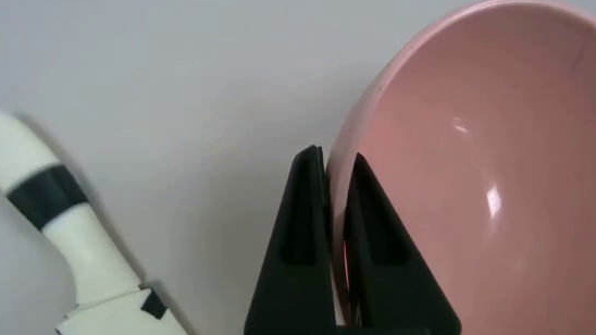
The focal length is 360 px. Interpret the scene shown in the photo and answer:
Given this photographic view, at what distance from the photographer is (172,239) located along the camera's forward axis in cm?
20.8

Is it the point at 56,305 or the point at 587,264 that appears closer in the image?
the point at 587,264

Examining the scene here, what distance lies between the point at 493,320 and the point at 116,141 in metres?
0.224

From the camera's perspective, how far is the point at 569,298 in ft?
0.490

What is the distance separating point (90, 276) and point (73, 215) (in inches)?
1.30

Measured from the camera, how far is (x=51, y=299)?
18.2 centimetres

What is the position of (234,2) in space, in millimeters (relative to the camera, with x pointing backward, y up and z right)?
(-283, 127, -49)

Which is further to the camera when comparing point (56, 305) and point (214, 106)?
point (214, 106)

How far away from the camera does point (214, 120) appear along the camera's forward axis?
0.242 metres

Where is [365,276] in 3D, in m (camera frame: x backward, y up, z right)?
(-0.070, -0.022, 0.014)

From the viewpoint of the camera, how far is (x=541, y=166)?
0.519ft

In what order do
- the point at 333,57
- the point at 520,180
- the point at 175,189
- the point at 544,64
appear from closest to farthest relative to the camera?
the point at 544,64 → the point at 520,180 → the point at 175,189 → the point at 333,57

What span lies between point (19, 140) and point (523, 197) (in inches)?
10.05

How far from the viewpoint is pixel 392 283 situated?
6.9 centimetres

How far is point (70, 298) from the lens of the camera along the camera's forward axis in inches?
7.23

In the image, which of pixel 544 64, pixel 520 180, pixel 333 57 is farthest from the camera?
pixel 333 57

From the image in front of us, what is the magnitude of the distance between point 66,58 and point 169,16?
7.3 centimetres

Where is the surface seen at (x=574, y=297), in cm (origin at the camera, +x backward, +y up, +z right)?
(-14.9, -5.6, 11.9)

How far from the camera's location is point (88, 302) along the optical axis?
0.581ft

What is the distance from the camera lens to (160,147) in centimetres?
22.6

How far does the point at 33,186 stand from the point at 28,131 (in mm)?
37

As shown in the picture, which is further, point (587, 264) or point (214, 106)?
point (214, 106)

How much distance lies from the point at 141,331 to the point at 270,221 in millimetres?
92
